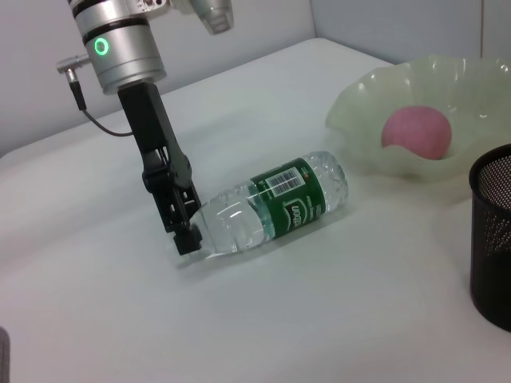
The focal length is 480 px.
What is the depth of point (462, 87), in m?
0.561
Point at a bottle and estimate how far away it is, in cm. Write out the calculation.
Pixel: (288, 197)
Edges: (201, 234), (343, 174)
Apparent span = √((343 − 201)² + (234 − 174)²) = 154 px
Real span ≈ 14.6 cm
Distance from the camera = focal length × real span ÷ apparent span = 480 × 14.6 ÷ 154 = 45.5 cm
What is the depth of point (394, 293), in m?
0.381
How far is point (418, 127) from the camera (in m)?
0.473
